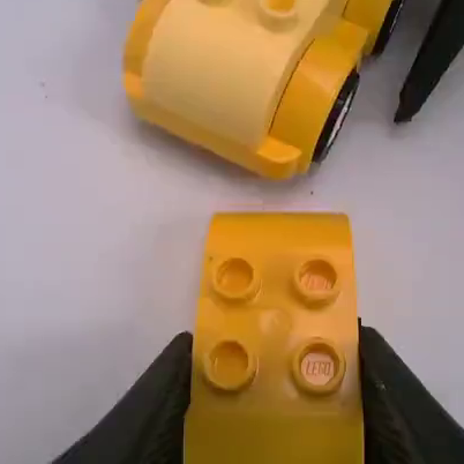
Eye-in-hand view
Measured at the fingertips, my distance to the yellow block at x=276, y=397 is 1.4 cm.
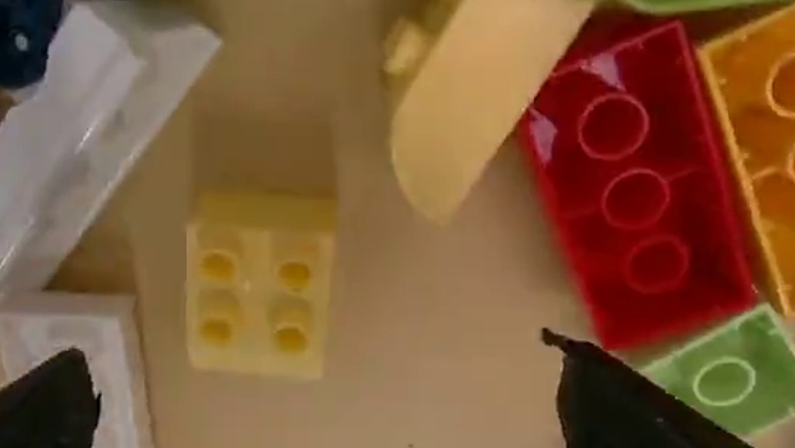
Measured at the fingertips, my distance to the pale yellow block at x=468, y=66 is 5.6 cm.
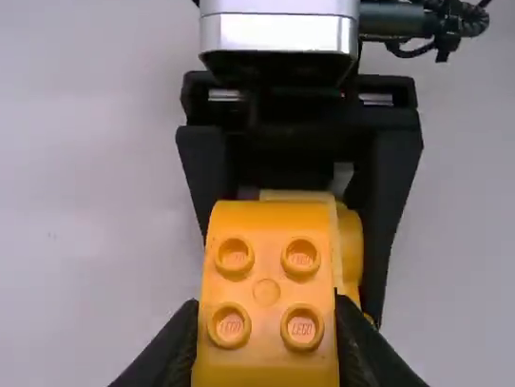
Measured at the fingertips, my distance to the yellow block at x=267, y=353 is 1.4 cm.
